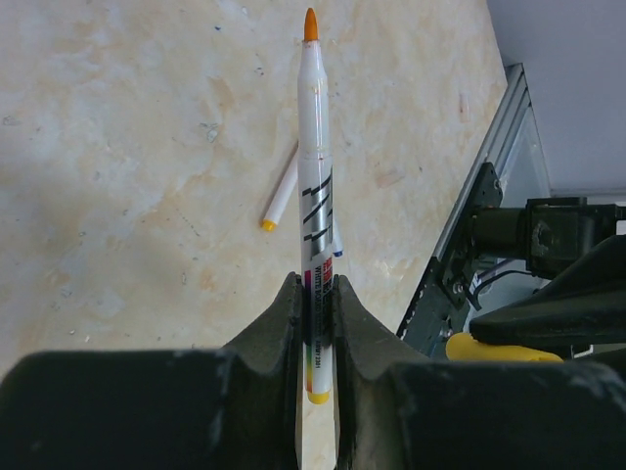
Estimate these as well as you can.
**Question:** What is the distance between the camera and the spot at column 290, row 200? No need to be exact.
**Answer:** 27cm

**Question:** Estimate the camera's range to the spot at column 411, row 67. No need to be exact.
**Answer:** 38cm

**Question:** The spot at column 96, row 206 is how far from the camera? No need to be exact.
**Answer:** 18cm

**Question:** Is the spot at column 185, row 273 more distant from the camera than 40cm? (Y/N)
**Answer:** N

